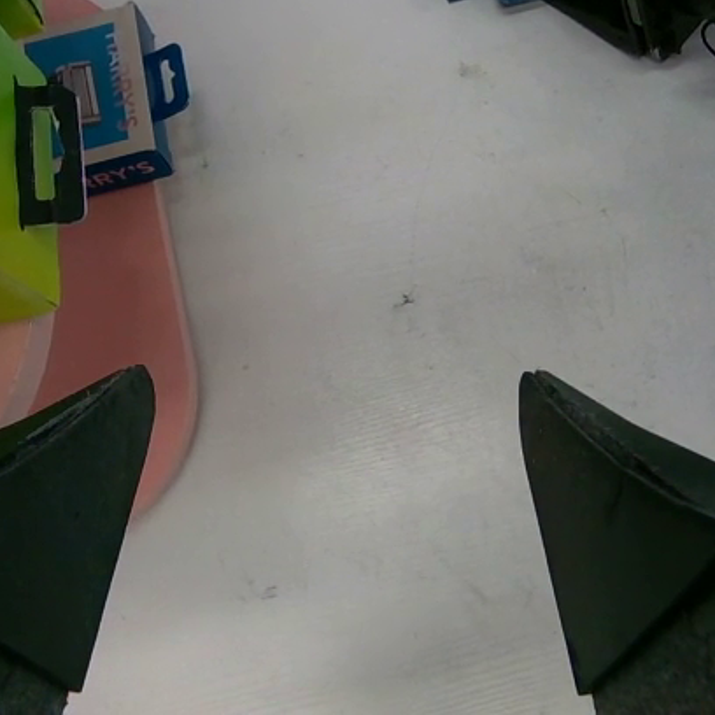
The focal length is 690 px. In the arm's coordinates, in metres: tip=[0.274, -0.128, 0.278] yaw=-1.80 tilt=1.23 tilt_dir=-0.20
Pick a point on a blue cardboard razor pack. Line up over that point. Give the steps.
Blue cardboard razor pack: at (128, 84)
Spot straight below the gripper: (391, 485)
Offset right in the picture ≈ -0.158 m
Offset up in the picture ≈ 0.231 m
Picture right, in the arm's axes = (cos(yaw), sin(yaw)) = (cos(-1.80), sin(-1.80)) = (-0.227, -0.974)
Picture up, in the arm's axes = (-sin(yaw), cos(yaw)) = (0.974, -0.227)
Move = offset right × picture right + offset up × picture up = -0.158 × (-0.227, -0.974) + 0.231 × (0.974, -0.227) = (0.261, 0.101) m
Goal = tip + move = (0.274, -0.128) + (0.261, 0.101) = (0.535, -0.027) m
Length of the move = √(0.261² + 0.101²) = 0.280 m
Lined up to begin with (within 0.02 m)? 0.280 ≥ 0.02, so no
